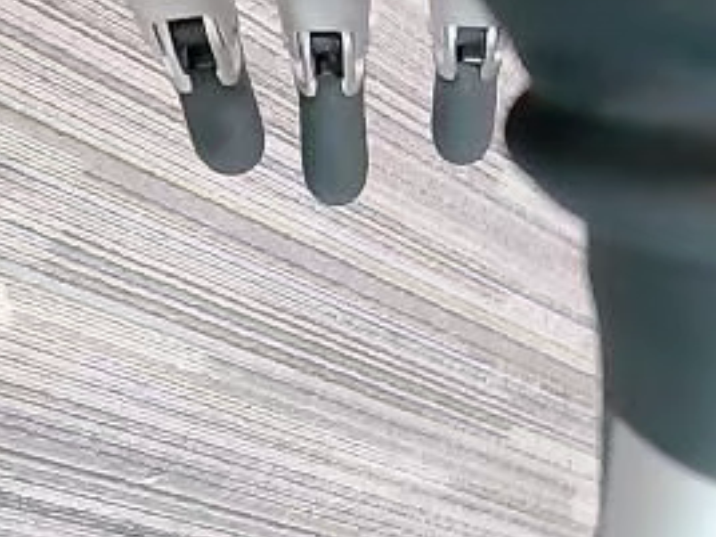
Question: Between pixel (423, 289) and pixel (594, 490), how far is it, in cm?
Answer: 29 cm

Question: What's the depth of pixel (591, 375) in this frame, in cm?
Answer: 83 cm

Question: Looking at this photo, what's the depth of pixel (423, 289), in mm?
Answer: 730 mm

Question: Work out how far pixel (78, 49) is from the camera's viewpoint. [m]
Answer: 0.59 m

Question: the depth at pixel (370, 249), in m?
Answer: 0.70 m

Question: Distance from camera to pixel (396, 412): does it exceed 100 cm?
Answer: nope

